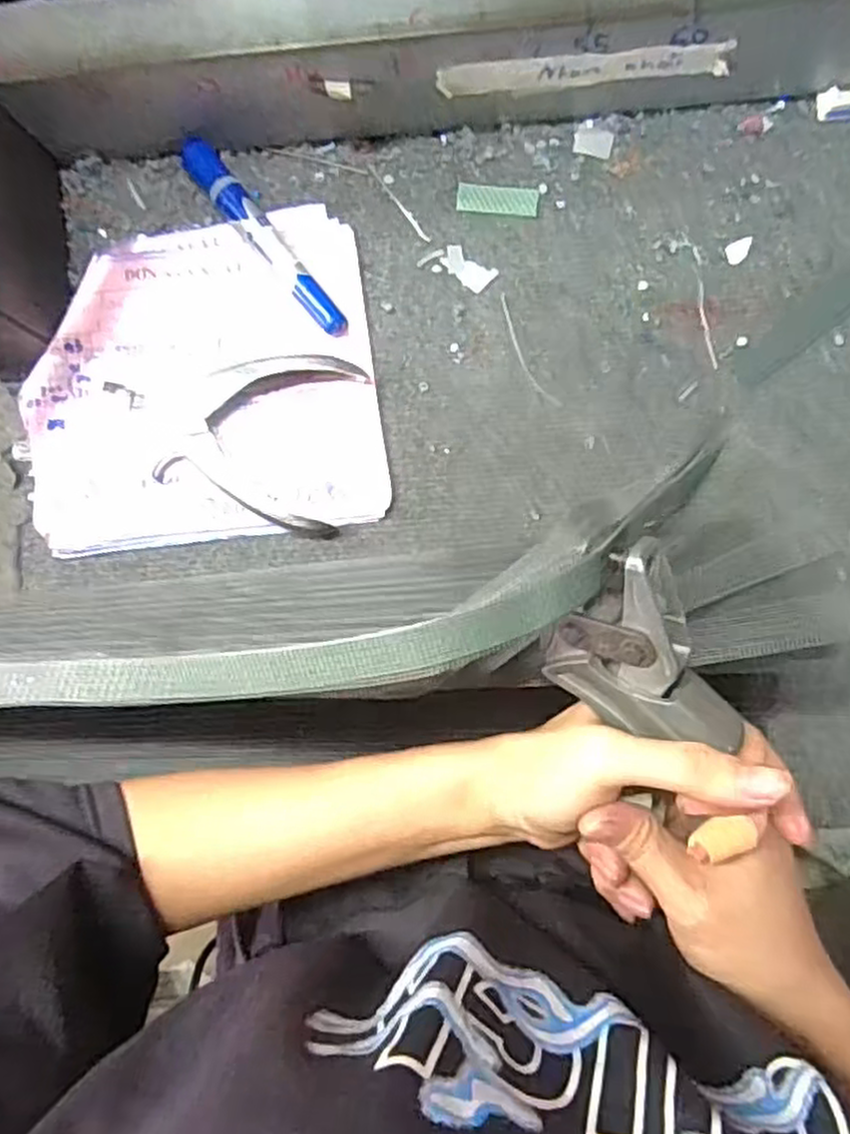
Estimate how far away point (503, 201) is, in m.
0.431
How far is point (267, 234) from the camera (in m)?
0.417
